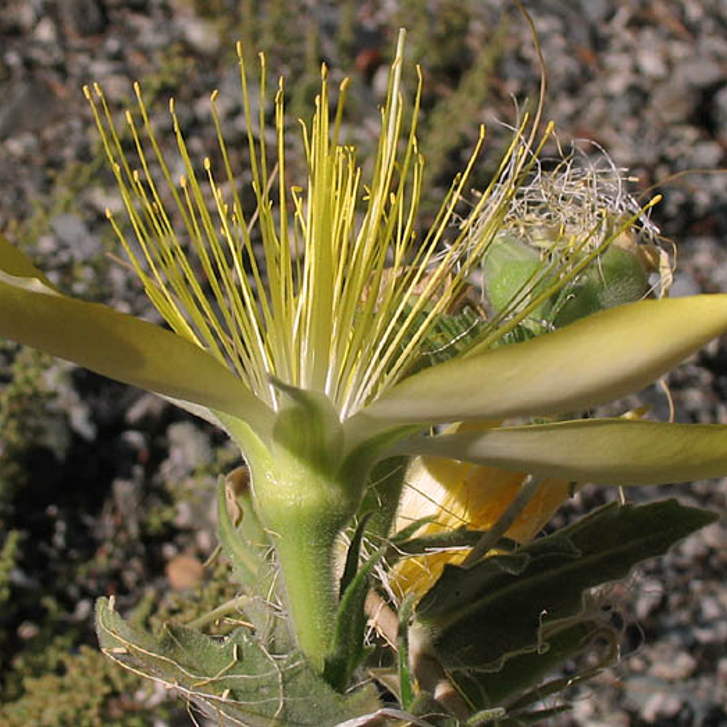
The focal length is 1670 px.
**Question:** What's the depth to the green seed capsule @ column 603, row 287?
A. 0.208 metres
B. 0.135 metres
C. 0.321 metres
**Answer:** A

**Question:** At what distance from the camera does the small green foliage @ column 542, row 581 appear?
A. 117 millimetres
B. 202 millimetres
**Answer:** B

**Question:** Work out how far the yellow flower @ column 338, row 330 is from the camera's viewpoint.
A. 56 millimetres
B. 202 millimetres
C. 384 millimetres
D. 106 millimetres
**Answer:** B

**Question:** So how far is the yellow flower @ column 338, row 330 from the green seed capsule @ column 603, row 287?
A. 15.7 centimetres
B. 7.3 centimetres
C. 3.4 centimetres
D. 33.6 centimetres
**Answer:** C

